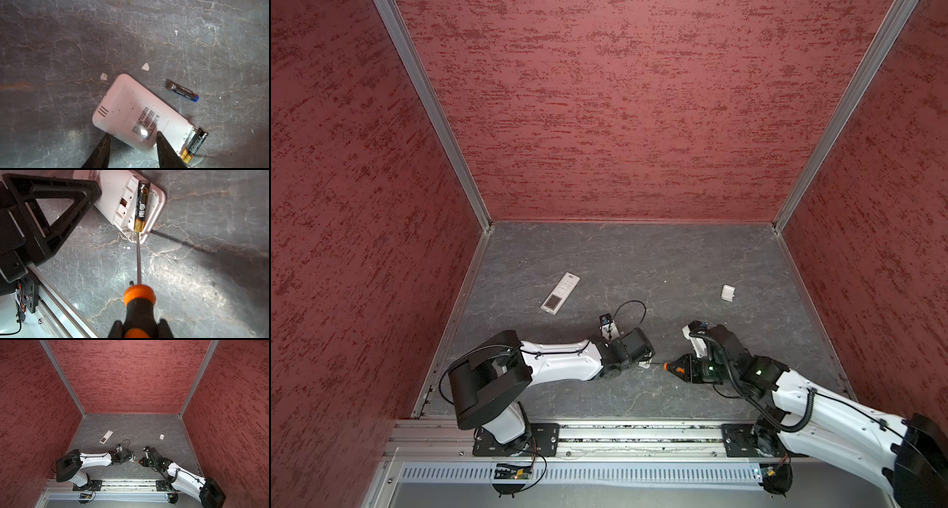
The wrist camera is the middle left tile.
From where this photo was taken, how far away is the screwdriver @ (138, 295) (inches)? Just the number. 3.9
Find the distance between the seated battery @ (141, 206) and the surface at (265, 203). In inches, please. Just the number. 3.4
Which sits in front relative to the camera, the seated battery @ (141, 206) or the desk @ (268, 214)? desk
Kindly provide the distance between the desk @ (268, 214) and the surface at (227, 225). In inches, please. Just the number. 0.9
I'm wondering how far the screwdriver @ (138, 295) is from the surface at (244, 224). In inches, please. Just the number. 3.2
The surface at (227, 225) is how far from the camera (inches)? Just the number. 4.7
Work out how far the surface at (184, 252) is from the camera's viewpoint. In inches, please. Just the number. 5.7
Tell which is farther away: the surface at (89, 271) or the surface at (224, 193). surface at (89, 271)
